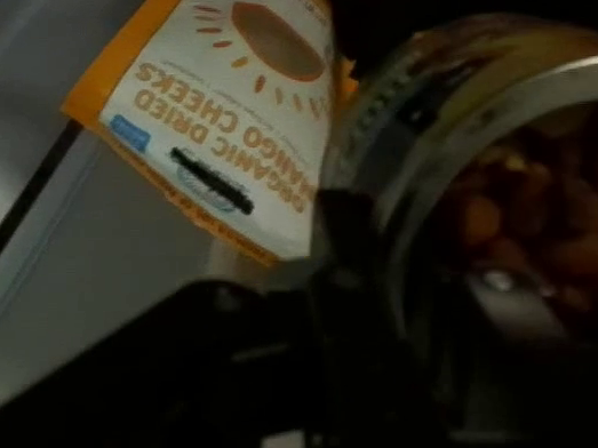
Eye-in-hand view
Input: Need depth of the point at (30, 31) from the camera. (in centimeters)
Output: It's roughly 104.0cm from the lens.
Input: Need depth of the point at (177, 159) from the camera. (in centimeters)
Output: It's roughly 37.2cm from the lens.
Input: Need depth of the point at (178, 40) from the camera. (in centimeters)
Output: It's roughly 40.7cm from the lens.
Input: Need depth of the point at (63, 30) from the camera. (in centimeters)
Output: It's roughly 108.0cm from the lens.
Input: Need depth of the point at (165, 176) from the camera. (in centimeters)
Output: It's roughly 36.5cm from the lens.
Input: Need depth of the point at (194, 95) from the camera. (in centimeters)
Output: It's roughly 39.1cm from the lens.
